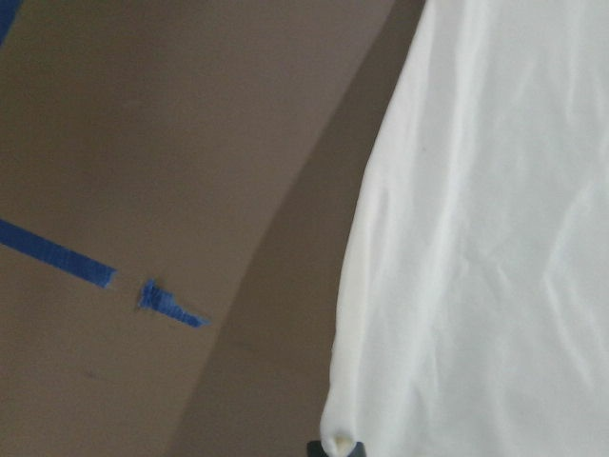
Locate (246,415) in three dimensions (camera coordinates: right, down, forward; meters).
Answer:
(-0.028, 0.088, 0.212)

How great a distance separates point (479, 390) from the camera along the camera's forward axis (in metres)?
0.22

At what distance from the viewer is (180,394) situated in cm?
20.9

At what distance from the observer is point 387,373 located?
21.0 centimetres

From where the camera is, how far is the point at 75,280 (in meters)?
0.20

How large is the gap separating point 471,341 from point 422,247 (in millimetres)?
54

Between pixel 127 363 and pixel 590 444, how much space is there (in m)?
0.24

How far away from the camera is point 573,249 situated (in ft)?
0.74

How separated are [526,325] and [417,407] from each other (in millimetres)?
69

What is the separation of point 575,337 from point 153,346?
0.21 meters

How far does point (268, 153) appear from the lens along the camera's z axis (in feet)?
0.69

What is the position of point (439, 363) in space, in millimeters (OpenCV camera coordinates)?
(67, 66, 220)

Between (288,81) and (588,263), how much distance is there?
17.6cm

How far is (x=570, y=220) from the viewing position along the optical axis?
0.23m

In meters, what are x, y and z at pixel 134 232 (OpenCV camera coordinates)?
(-0.080, 0.001, 0.207)

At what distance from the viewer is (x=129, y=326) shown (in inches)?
8.17

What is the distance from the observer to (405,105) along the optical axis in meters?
0.22

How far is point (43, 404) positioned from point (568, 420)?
257 millimetres
